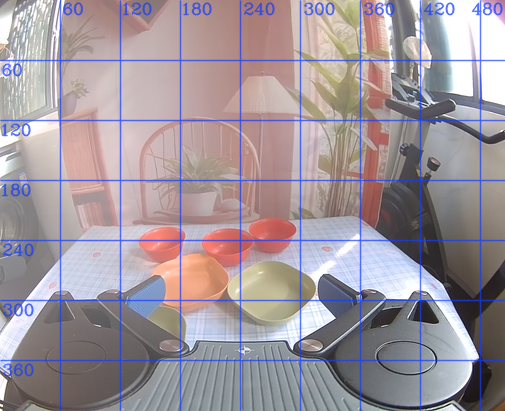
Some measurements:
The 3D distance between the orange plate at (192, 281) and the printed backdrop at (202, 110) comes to 51.8 cm.
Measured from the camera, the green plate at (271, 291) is 45.9 cm away.
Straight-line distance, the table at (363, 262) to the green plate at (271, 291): 25.3 cm.
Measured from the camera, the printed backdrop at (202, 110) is 68.9 cm away.
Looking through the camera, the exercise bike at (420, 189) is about 72.7 cm away.
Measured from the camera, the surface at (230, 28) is 56.2 cm away.
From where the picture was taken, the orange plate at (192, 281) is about 49.3 cm away.
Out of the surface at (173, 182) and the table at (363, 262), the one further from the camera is the surface at (173, 182).
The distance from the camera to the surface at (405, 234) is 80.2 cm.
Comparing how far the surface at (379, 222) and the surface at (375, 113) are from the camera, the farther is the surface at (379, 222).
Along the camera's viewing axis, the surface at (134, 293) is 9.7 cm out.
